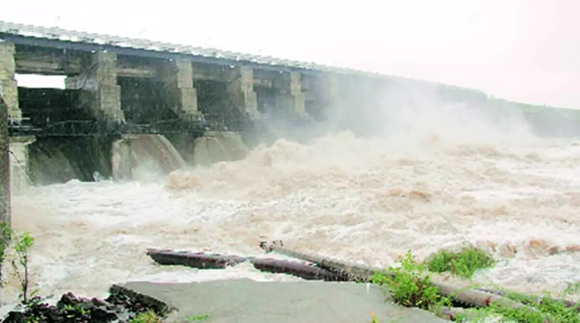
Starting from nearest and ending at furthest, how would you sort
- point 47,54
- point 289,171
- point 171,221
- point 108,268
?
point 108,268, point 171,221, point 289,171, point 47,54

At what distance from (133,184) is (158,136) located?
3.15 metres

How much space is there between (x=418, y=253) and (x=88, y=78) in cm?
1570

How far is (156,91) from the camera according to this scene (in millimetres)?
22516

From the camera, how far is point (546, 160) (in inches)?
637

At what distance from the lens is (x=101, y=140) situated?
17844 millimetres

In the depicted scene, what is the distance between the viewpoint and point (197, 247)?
26.3 feet

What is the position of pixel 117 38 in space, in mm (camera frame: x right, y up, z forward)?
(-6654, 4746, 19469)

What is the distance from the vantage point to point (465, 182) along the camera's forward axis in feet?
41.4

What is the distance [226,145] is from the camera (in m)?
21.4

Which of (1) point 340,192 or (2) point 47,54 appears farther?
(2) point 47,54

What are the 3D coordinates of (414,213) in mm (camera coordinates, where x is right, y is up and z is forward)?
(2293, -953, 9312)

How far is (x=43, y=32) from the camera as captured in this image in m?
17.4

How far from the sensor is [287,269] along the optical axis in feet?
18.4

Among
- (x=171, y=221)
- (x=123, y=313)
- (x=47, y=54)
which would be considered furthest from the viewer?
(x=47, y=54)

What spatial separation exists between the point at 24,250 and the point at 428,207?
7.12 meters

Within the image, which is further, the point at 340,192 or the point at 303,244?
the point at 340,192

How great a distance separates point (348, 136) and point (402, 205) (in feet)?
50.6

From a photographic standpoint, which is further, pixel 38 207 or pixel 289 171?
pixel 289 171

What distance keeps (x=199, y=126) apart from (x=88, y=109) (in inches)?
169

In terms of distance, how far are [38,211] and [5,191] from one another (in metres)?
4.79

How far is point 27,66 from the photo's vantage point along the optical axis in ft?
59.0

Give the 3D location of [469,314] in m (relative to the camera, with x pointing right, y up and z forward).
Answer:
(1.26, -1.07, 3.55)
